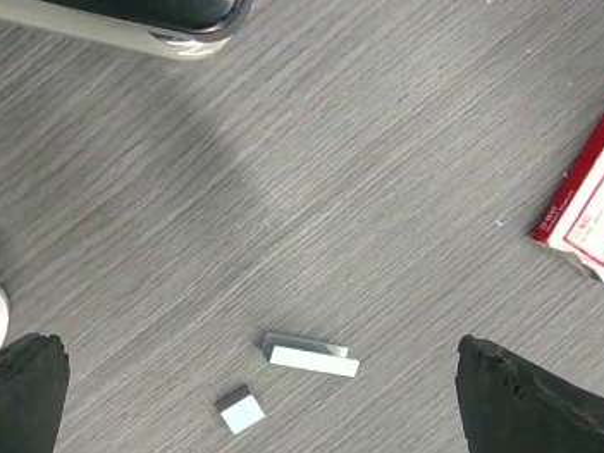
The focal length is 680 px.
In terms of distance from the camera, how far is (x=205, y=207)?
242mm

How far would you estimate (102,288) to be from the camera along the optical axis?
23.7 centimetres

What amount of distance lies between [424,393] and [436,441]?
0.026 m

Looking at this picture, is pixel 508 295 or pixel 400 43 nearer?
pixel 400 43

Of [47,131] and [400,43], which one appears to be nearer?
[47,131]

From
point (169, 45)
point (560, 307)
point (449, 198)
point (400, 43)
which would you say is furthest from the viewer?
point (560, 307)

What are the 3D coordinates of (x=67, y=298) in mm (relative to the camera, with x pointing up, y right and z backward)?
(-26, -83, -234)

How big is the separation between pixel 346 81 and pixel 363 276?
0.245ft

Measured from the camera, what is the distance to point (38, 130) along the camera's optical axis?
8.64 inches

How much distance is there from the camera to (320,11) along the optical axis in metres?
0.239

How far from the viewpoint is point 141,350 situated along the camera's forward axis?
0.247 metres

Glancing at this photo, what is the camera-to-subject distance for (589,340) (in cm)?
30.8

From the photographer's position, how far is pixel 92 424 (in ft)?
0.810

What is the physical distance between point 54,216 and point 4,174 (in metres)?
0.021

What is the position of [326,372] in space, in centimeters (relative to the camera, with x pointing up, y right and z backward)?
(-5.9, 1.0, -27.2)

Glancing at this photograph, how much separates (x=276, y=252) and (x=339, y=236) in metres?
0.026

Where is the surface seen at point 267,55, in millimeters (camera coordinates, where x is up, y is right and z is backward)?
(59, -12, -237)

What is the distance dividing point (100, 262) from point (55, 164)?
0.037m

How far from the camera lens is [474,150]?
0.268 meters

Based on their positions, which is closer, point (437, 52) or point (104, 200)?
point (104, 200)

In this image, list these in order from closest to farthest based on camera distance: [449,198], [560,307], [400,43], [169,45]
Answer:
[169,45]
[400,43]
[449,198]
[560,307]

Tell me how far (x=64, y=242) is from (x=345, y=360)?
112mm

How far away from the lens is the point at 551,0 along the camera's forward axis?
0.866ft
